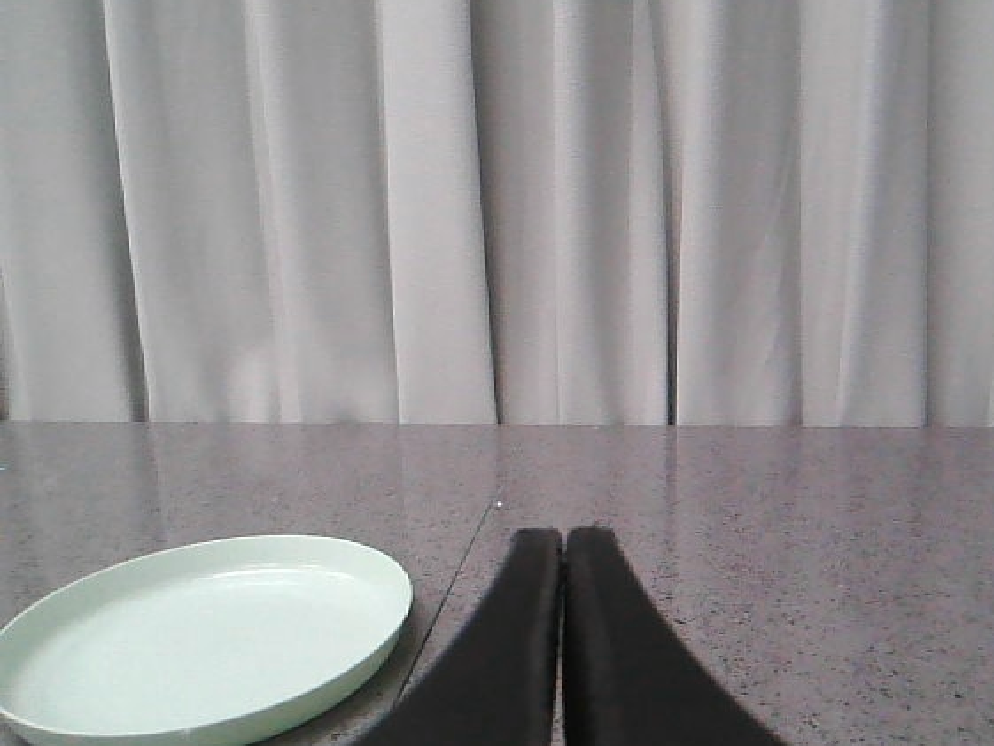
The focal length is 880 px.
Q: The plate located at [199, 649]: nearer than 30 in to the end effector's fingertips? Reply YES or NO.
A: YES
